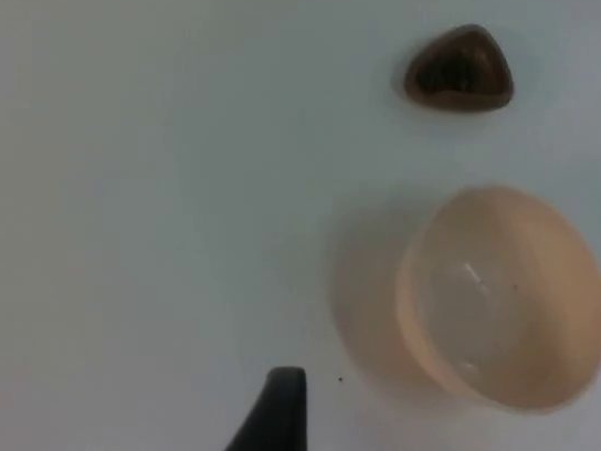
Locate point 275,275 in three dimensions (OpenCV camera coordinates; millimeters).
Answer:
(-16, 33, 442)

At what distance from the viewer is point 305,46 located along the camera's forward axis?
20.38 inches

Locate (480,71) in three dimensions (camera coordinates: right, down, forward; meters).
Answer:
(0.145, -0.124, 0.549)

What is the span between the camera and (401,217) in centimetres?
49.5

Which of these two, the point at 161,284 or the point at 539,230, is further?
the point at 539,230

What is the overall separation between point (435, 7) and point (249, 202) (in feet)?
0.862

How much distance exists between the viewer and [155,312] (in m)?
0.405

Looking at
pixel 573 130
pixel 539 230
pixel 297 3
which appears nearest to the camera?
pixel 539 230

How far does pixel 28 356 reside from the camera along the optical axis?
372mm

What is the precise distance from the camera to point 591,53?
637mm

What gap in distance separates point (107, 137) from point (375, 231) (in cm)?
19.2

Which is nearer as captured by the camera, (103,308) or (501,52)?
(103,308)

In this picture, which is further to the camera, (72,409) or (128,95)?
(128,95)

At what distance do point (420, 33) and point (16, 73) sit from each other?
1.040 ft

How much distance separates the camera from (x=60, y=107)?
0.429 metres

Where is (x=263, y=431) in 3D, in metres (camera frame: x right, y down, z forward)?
(-0.005, 0.028, 0.093)

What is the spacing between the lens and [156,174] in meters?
0.437

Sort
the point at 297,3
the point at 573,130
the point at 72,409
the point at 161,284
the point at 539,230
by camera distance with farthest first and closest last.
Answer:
the point at 573,130 → the point at 297,3 → the point at 539,230 → the point at 161,284 → the point at 72,409

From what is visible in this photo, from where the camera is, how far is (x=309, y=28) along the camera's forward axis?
20.69 inches

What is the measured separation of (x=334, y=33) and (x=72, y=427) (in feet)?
1.119

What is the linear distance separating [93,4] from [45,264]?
18.7 cm

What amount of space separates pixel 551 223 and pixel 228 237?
0.214 m

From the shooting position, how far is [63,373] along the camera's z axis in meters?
0.376
